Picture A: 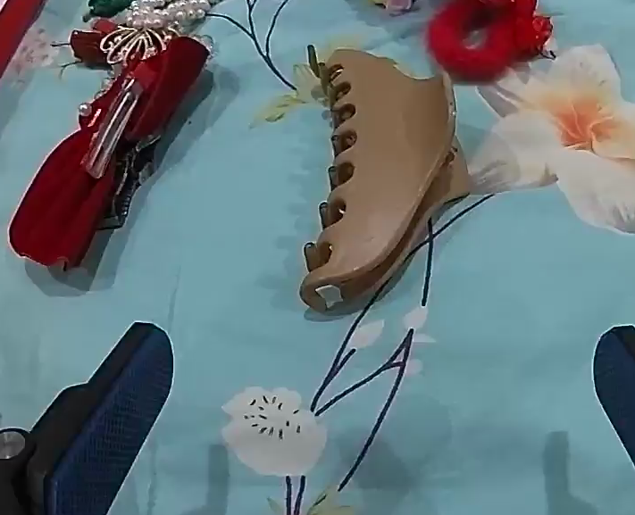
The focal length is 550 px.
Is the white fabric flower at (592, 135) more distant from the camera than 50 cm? No.
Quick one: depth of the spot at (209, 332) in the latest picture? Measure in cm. 19.0 cm.
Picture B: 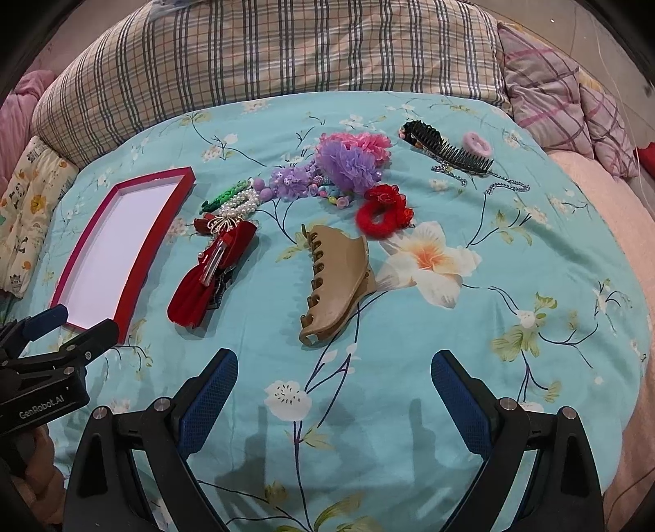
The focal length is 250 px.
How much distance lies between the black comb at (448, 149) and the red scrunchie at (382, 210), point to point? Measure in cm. 18.4 cm.
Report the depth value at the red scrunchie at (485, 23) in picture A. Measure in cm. 22.7 cm.
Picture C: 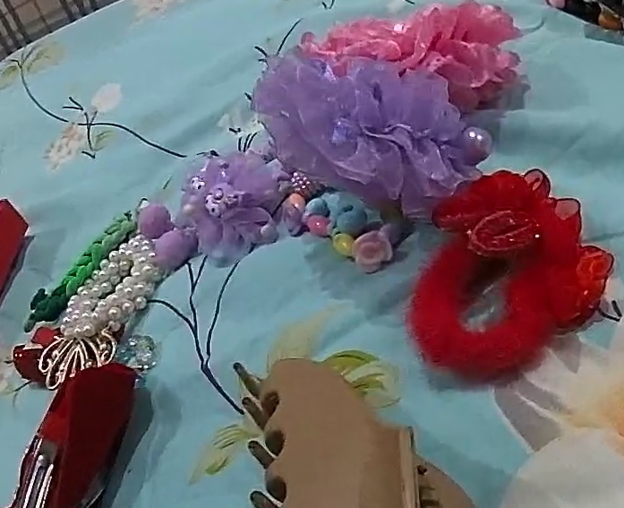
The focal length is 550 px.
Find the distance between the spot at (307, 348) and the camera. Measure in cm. 17.7 cm.
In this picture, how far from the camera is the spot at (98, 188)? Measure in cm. 33.5 cm.
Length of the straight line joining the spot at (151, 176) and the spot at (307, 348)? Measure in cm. 18.2 cm.
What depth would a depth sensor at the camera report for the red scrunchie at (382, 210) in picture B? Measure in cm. 24.6 cm.
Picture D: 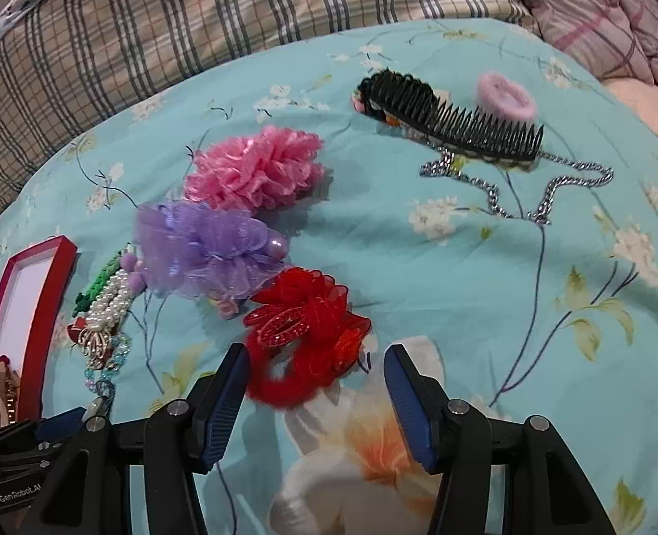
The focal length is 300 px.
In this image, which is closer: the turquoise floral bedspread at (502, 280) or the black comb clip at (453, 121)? The turquoise floral bedspread.
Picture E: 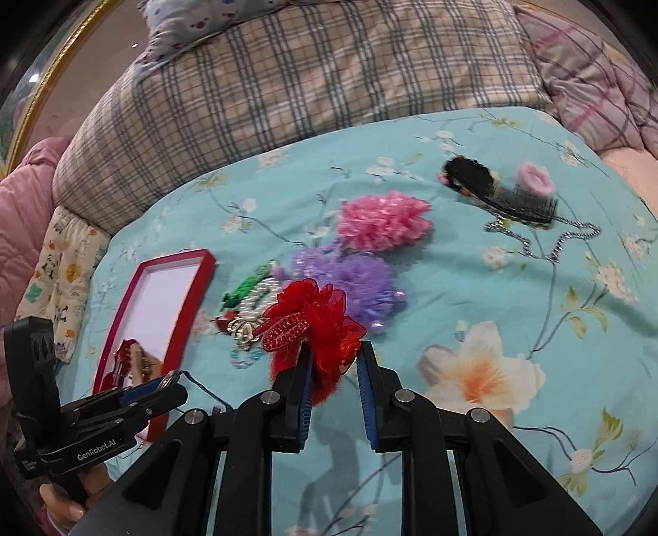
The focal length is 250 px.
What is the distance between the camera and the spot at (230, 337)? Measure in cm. 28.2 cm.
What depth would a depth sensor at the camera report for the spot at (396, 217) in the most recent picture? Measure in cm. 21.1 cm.
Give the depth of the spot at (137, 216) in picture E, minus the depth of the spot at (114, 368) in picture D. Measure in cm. 35.4 cm.
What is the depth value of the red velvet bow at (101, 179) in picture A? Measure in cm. 22.1 cm.
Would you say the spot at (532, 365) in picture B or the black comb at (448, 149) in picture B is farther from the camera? The black comb at (448, 149) in picture B.
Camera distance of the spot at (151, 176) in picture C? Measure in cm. 31.3 cm.
